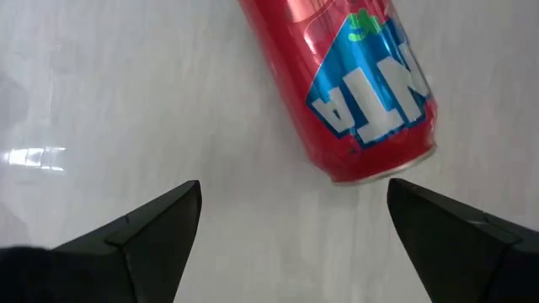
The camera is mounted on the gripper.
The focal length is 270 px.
TCP centering move for the can (cm): right by 2 and up by 4
the can distance from viewpoint (cm): 11
